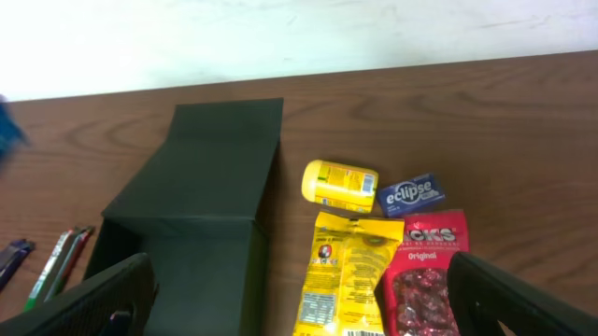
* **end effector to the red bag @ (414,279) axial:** 0.185 m
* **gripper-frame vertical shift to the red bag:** 0.185 m down
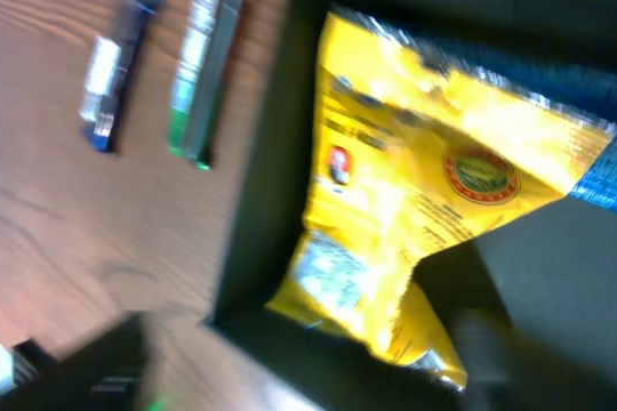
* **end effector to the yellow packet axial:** 0.069 m
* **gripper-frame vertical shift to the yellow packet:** 0.028 m up
